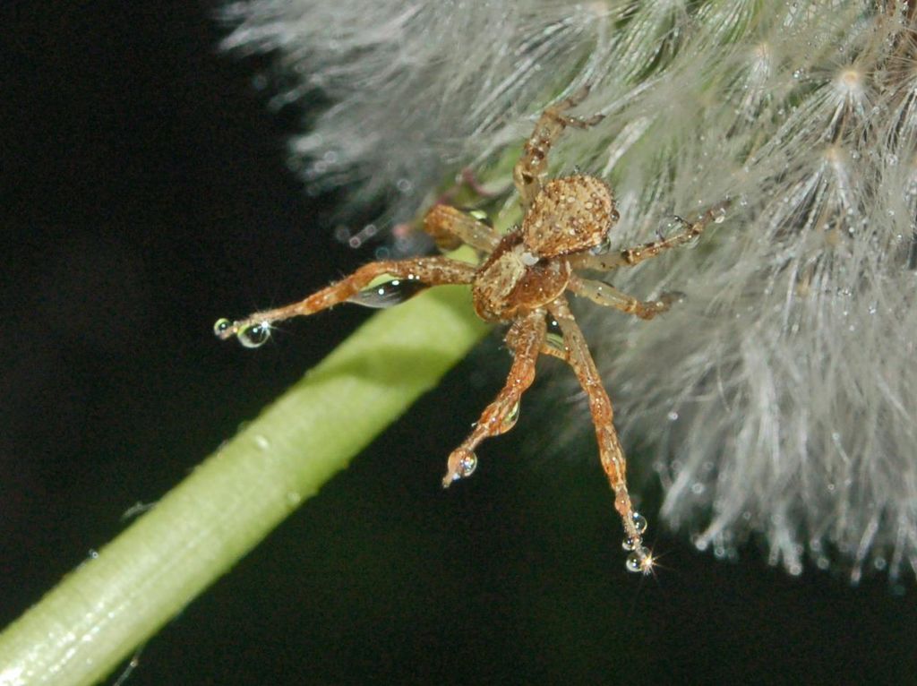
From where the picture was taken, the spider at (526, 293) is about 6.2 centimetres away.
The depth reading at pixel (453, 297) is 6.2 centimetres.
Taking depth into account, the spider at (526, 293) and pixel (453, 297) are 0.2 centimetres apart.
